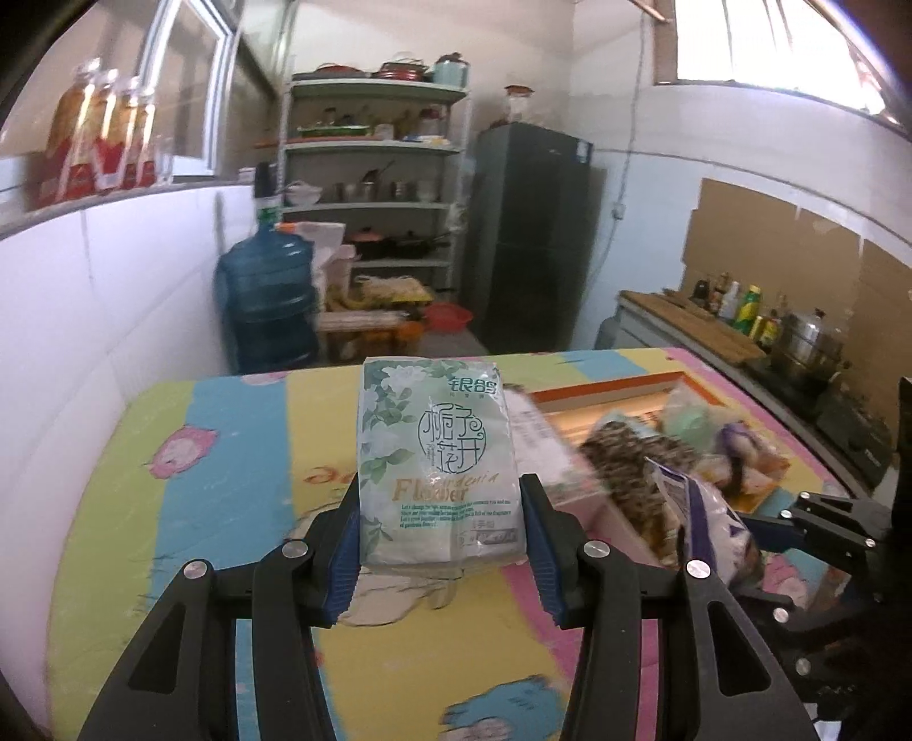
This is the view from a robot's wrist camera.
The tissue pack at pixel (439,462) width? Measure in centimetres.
5.1 cm

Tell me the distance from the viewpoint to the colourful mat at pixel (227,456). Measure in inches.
11.0 in

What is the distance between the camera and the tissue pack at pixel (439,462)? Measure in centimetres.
10.8 cm

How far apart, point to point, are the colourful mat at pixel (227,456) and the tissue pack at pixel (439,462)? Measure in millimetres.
269 mm

